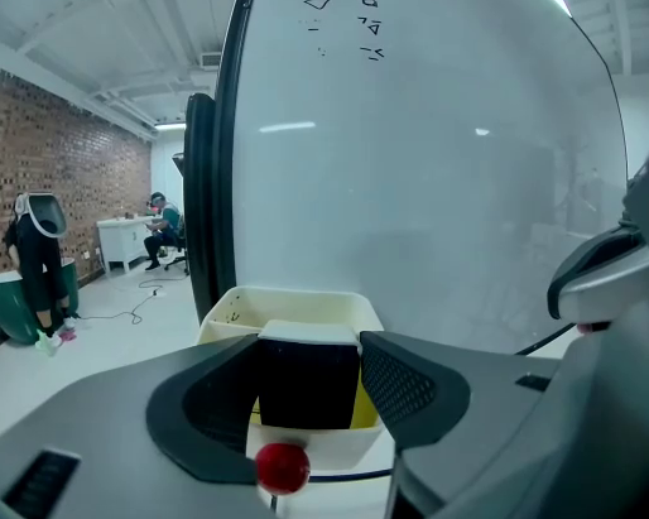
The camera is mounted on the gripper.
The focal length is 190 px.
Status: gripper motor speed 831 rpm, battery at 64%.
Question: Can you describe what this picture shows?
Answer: A gripper's jaws are around a black and white block in front of a cream bin and a large whiteboard, in a white room with a brick wall and people in the background.

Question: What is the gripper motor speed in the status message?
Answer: 831 rpm

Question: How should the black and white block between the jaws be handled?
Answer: Grip it evenly from both sides with gentle pressure and lift it straight up so it doesn't catch on the bin.

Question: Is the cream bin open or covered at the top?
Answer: Open at the top

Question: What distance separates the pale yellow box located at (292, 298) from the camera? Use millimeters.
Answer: 167 mm

